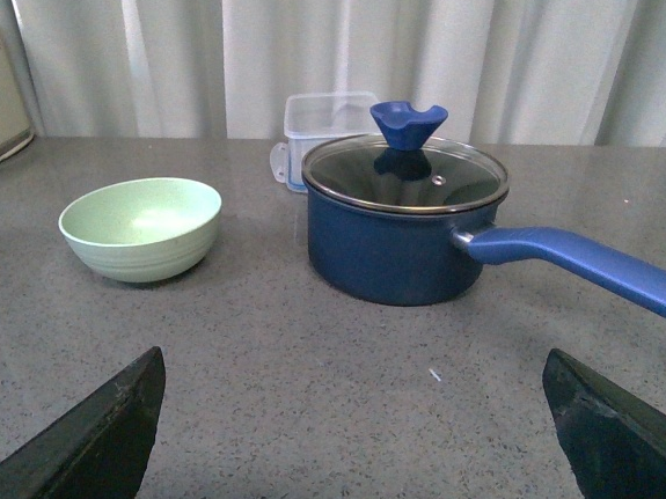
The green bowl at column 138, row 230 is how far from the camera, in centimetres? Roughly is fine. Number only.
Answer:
45
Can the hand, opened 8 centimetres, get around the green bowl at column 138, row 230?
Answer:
no
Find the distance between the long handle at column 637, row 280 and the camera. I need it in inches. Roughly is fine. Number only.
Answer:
9
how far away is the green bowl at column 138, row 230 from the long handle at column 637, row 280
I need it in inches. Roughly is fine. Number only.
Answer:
16
